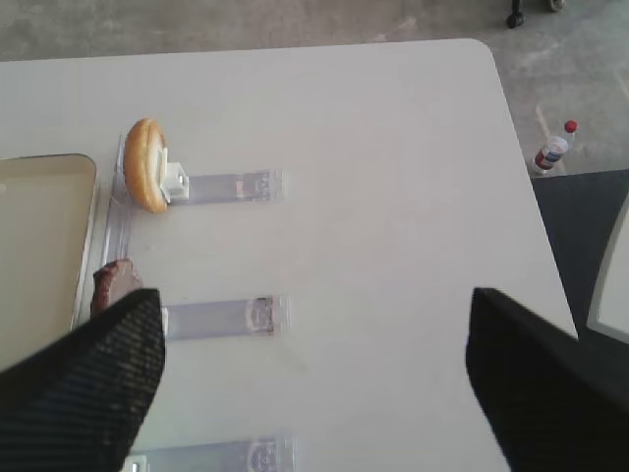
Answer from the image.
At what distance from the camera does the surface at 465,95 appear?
About 59.3 cm.

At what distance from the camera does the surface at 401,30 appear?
About 178.0 cm.

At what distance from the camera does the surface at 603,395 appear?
About 7.2 cm.

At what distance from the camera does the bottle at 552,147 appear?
About 143.3 cm.

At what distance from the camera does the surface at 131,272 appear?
About 43.5 cm.

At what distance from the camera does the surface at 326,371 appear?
About 44.9 cm.

